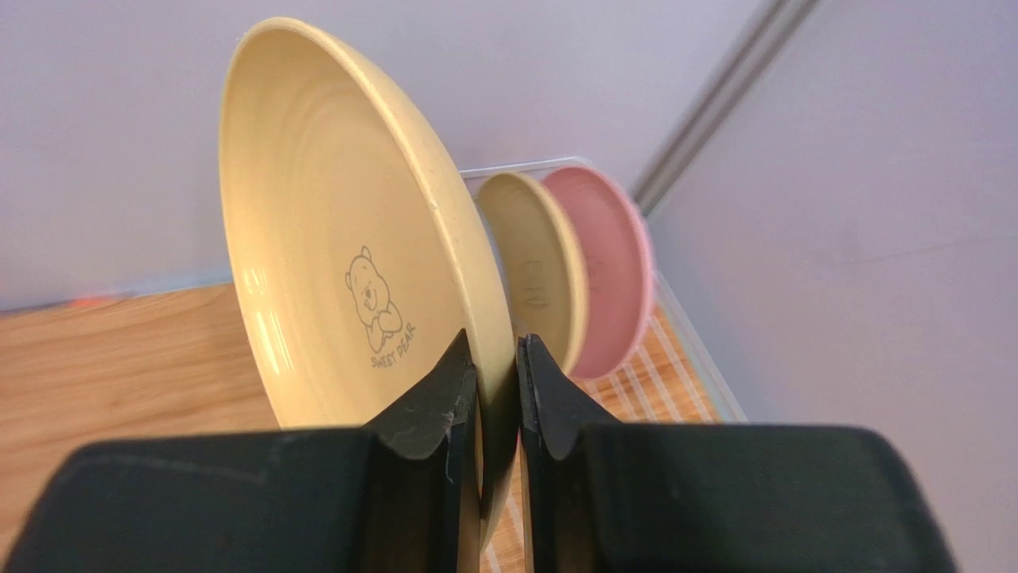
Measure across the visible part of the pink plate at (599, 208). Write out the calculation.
Physical span ≈ 17.2 cm
Edges: (590, 169), (620, 366)
Apparent span = √((620 - 590)² + (366 - 169)²) = 199 px
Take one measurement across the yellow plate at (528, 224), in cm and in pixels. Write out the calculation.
Physical span ≈ 16.4 cm
Edges: (512, 173), (571, 368)
Apparent span = √((571 - 512)² + (368 - 173)²) = 204 px
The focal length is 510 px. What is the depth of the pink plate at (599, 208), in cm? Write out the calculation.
Depth = focal length × physical span / apparent span = 510 × 17.2 / 199 = 44.1 cm
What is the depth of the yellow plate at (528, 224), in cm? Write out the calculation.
Depth = focal length × physical span / apparent span = 510 × 16.4 / 204 = 41.0 cm
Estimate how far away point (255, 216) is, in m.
0.241
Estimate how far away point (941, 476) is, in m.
0.412
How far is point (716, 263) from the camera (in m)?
0.582
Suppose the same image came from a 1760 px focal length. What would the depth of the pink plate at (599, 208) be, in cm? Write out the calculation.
Depth = focal length × physical span / apparent span = 1760 × 17.2 / 199 = 152.1 cm
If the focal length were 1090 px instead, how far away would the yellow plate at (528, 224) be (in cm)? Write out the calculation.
Depth = focal length × physical span / apparent span = 1090 × 16.4 / 204 = 87.6 cm
